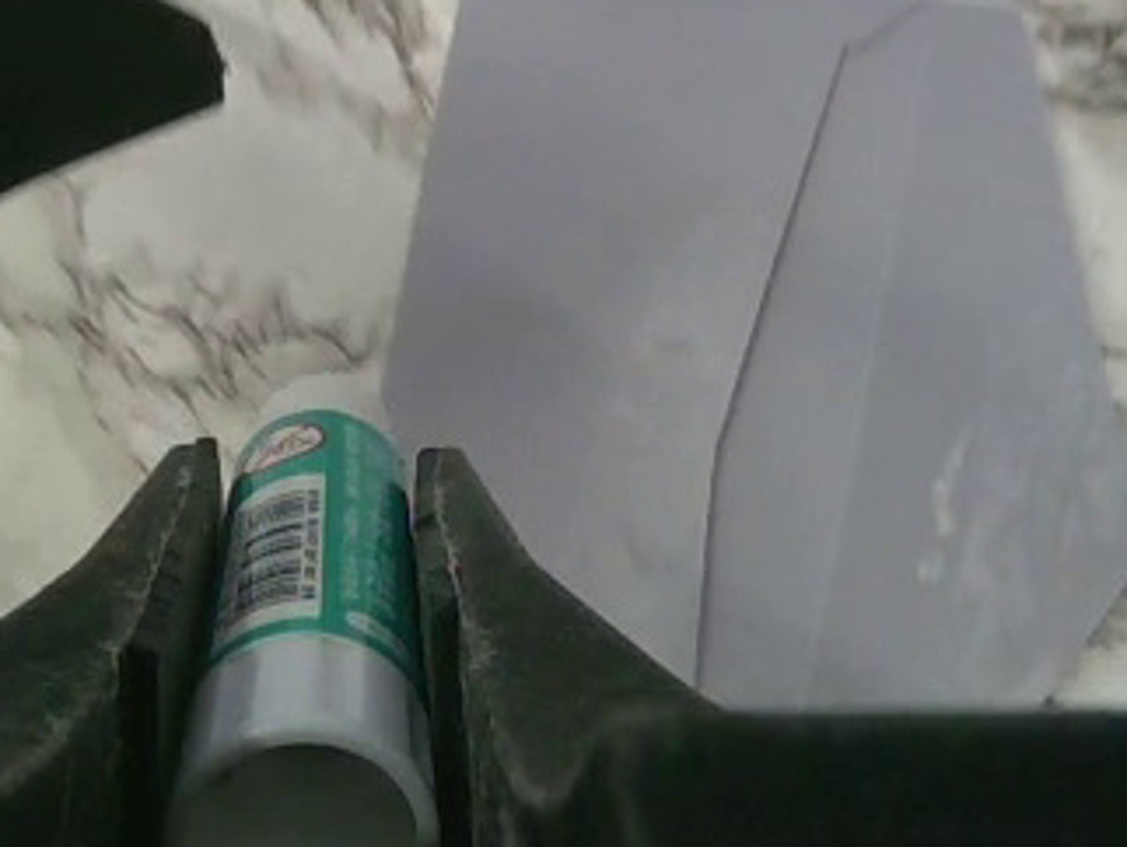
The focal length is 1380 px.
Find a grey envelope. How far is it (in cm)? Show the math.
Position in the image: (747, 327)
Opposite edges: (400, 309), (1104, 378)
Apparent size = sqrt((1104 - 400)^2 + (378 - 309)^2) = 707 px
True size: about 15.8 cm
Depth = focal length * true size / apparent size = 1380 * 15.8 / 707 = 30.8 cm
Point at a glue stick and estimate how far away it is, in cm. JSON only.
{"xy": [302, 824], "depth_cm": 9.6}
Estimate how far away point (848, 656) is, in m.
0.30
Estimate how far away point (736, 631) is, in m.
0.31
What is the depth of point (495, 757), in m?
0.07
